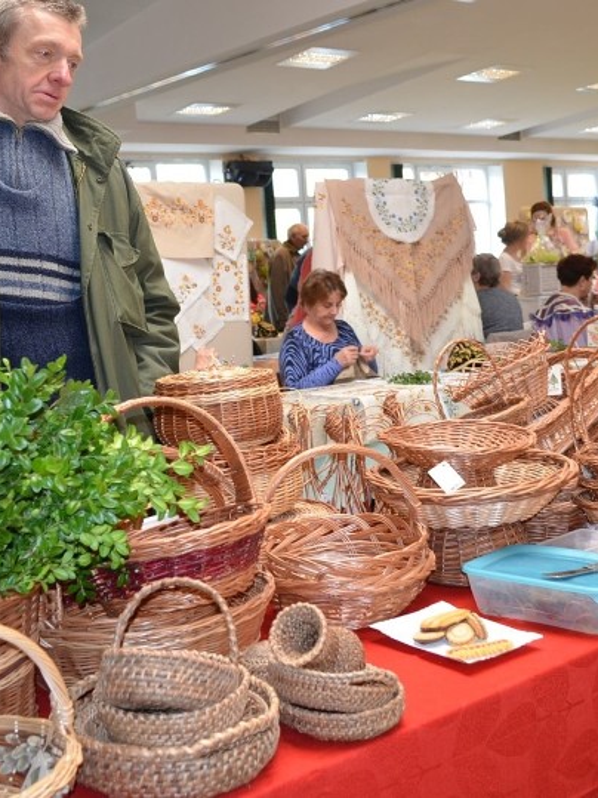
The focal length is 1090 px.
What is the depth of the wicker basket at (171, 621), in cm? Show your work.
Edge pixels: (39, 639), (267, 614)
Physical size ≈ 29.3 cm
Size in the image = √((267 − 39)² + (639 − 614)²) = 229 px
Distance = focal length × physical size ÷ size in the image = 1090 × 29.3 ÷ 229 = 139.5 cm
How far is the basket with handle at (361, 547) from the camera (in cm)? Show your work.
Edge pixels: (349, 443), (349, 630)
Physical size ≈ 28.6 cm
Size in the image = 630 − 443 = 187 px
Distance = focal length × physical size ÷ size in the image = 1090 × 28.6 ÷ 187 = 166.7 cm
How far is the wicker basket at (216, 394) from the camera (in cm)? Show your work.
Edge pixels: (153, 410), (283, 410)
Physical size ≈ 29.5 cm
Size in the image = 283 − 153 = 130 px
Distance = focal length × physical size ÷ size in the image = 1090 × 29.5 ÷ 130 = 247.3 cm
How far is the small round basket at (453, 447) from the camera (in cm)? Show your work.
Edge pixels: (380, 440), (536, 440)
Physical size ≈ 28.4 cm
Size in the image = 536 − 380 = 156 px
Distance = focal length × physical size ÷ size in the image = 1090 × 28.4 ÷ 156 = 198.4 cm
